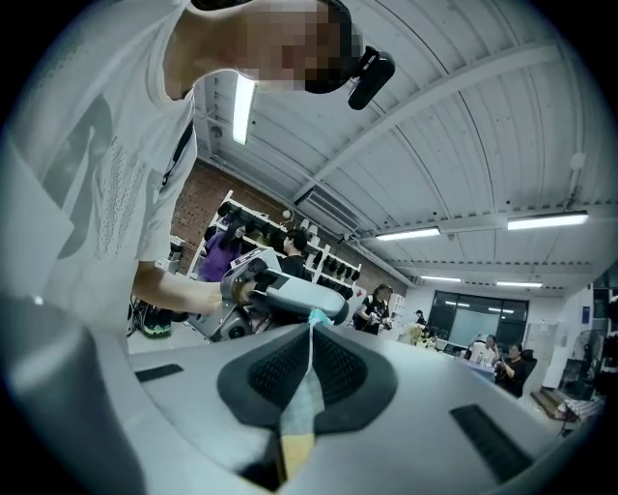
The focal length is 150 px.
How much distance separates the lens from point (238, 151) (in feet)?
7.793

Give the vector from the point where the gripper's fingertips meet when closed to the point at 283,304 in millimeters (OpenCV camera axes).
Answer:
(-22, 1, 37)

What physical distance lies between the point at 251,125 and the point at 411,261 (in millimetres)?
5176

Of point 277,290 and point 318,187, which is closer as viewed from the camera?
point 277,290

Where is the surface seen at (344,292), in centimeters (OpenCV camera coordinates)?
(70.7, 88.2, 305.7)

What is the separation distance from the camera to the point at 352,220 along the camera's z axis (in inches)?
118.16

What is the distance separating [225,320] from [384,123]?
1.724m

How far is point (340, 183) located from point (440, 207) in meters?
1.710

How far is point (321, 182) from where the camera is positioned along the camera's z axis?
8.213 ft

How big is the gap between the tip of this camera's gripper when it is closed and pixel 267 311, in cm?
7.6

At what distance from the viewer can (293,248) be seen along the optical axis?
1434mm

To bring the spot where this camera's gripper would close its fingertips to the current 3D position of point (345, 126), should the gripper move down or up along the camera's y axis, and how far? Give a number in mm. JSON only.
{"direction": "up", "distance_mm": 1525}

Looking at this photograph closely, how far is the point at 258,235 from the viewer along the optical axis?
7.643 ft

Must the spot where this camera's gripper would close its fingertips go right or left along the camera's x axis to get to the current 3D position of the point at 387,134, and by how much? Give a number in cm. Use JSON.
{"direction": "right", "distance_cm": 85.9}

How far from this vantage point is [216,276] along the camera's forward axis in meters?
1.685

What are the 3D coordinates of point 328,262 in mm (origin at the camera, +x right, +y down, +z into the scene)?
(345, 217, 2890)

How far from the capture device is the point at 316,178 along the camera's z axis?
2212 millimetres

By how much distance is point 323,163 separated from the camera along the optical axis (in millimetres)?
2092

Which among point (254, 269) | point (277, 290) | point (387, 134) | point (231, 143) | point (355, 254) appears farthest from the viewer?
point (355, 254)

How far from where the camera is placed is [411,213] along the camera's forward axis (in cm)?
226.2

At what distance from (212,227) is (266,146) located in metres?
1.582

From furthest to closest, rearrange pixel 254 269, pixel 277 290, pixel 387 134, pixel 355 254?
pixel 355 254, pixel 387 134, pixel 254 269, pixel 277 290

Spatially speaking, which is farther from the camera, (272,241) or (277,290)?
(272,241)

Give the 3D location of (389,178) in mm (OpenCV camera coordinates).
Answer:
(1129, -1060, 1837)

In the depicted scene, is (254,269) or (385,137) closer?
(254,269)

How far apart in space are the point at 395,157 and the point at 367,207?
1.264m

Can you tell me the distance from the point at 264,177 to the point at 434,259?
190.36 inches
